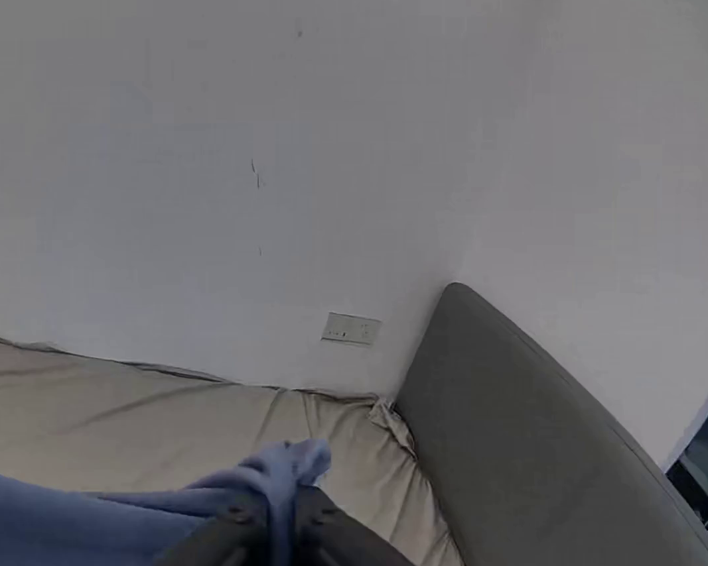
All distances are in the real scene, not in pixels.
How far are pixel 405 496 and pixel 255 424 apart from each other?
47.2 centimetres

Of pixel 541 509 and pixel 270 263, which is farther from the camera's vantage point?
pixel 270 263

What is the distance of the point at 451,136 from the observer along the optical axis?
1.034 m

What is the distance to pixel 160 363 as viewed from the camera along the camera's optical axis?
3.443ft

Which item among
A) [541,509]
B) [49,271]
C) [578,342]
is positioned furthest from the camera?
[49,271]

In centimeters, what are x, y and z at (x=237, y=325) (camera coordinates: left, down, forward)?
(34.4, 12.2, 107.4)

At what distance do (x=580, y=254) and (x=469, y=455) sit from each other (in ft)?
1.822

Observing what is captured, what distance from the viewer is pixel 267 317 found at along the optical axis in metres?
1.094

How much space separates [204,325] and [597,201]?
1.093 meters

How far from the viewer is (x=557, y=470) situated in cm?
62.7

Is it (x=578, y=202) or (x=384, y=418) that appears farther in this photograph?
(x=384, y=418)

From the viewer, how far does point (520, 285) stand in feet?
3.136

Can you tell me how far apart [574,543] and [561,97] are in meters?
1.041

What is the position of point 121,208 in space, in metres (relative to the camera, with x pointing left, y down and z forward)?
(0.596, -0.216, 0.853)

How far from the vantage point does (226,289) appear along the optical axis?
3.362 feet

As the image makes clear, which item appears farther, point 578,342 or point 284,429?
point 284,429

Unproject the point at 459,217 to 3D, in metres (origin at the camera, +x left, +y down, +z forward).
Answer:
(-0.325, -0.204, 1.136)

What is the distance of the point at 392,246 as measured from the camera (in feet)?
3.658

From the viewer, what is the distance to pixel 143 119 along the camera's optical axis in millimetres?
792

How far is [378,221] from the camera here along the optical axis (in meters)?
1.075

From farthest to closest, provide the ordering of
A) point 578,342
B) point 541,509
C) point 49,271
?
point 49,271 > point 578,342 > point 541,509

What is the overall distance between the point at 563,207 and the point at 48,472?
1.363 meters

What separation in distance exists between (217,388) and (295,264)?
0.457 m
